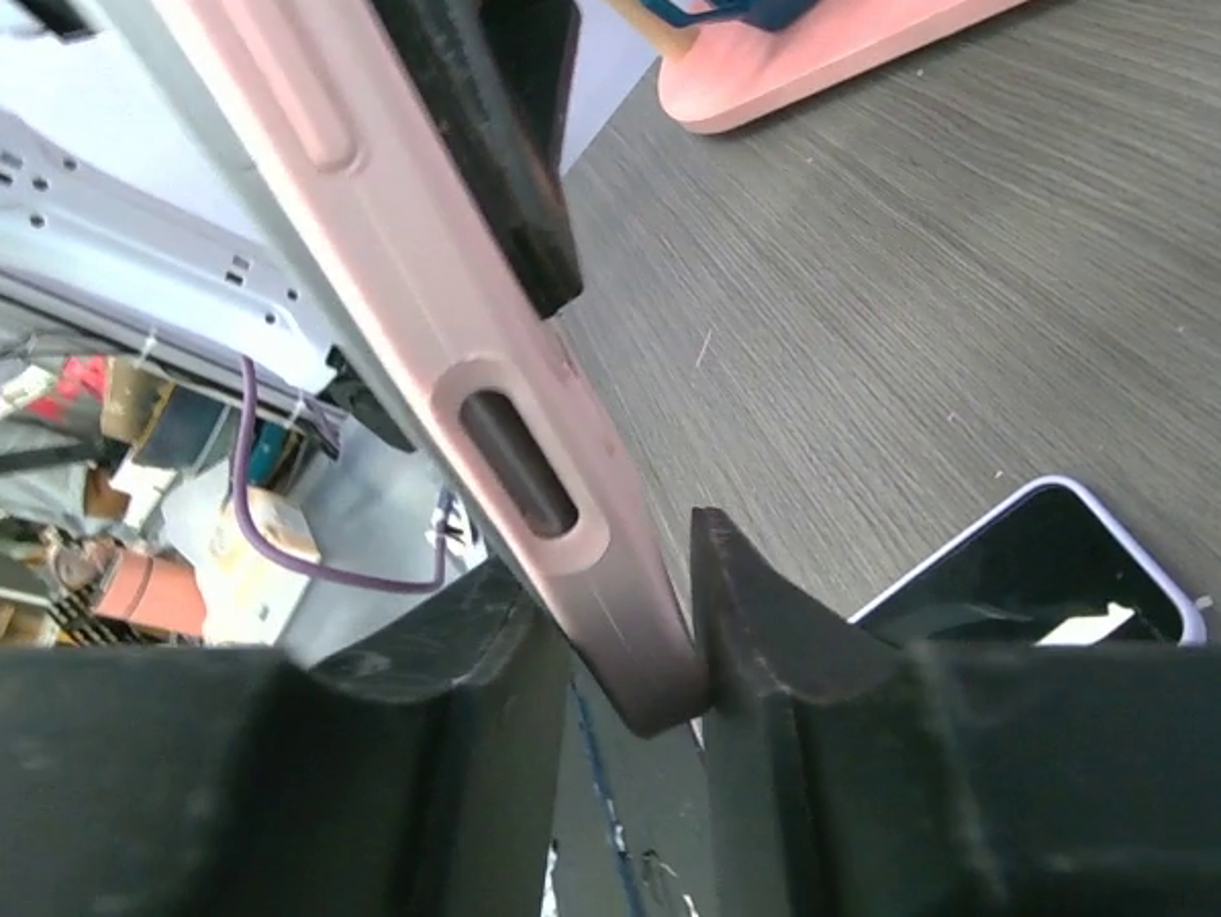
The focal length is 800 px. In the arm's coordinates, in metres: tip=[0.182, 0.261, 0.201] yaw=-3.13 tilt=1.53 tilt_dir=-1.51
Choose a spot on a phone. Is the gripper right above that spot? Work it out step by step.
Phone: at (1044, 570)
Going straight down, the gripper lands at: (1035, 729)
Offset right in the image: about 0.021 m
Offset up in the image: about 0.046 m
Image right, in the arm's axes = (cos(yaw), sin(yaw)) = (cos(-3.13), sin(-3.13)) = (-1.000, -0.012)
Image up, in the arm's axes = (-sin(yaw), cos(yaw)) = (0.012, -1.000)
Move = offset right * image right + offset up * image up = 0.021 * (-1.000, -0.012) + 0.046 * (0.012, -1.000) = (-0.020, -0.046) m
Target = tip + move = (0.182, 0.261) + (-0.020, -0.046) = (0.162, 0.215) m
Length of the move = sqrt((-0.020)^2 + (-0.046)^2) = 0.050 m
Lined up (within 0.02 m)? 0.050 >= 0.02, so no
